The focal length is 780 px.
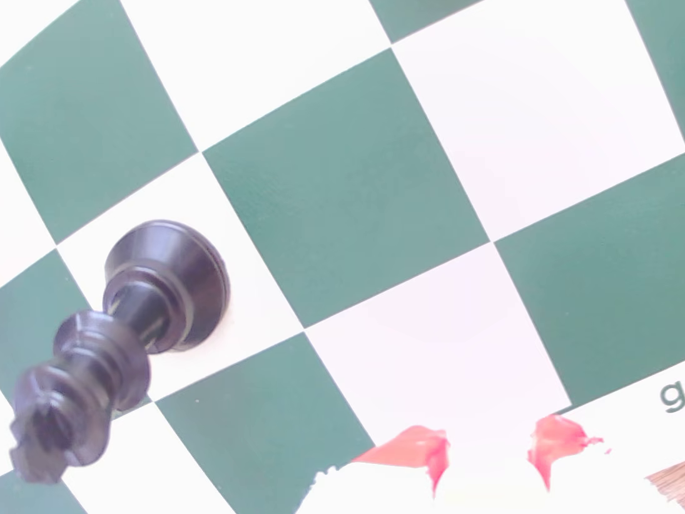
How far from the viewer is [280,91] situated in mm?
125

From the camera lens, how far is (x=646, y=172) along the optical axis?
0.122m

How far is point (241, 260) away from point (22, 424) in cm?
5.9

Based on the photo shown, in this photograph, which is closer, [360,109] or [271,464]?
[360,109]

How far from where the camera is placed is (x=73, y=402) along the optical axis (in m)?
0.091

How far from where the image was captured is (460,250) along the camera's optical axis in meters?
0.131

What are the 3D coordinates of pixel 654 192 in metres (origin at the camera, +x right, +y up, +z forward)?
(0.052, 0.011, 0.123)

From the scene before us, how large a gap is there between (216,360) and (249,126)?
0.046m

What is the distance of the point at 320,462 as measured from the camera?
15.0 centimetres

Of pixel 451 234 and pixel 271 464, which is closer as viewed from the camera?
pixel 451 234

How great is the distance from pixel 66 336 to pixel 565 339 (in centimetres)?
8.6

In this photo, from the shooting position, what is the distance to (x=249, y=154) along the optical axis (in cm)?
12.9

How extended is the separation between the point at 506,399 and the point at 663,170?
5.1 cm

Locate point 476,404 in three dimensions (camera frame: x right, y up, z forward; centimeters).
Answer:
(2.5, -2.8, 14.1)

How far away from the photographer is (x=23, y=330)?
0.488 ft

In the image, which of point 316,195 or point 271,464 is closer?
point 316,195

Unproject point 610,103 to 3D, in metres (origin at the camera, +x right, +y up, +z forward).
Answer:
(0.043, 0.025, 0.118)

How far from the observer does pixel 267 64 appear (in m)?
0.123

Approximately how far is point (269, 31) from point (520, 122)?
4.4 centimetres

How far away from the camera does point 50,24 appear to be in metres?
0.125

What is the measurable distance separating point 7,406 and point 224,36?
0.098 m
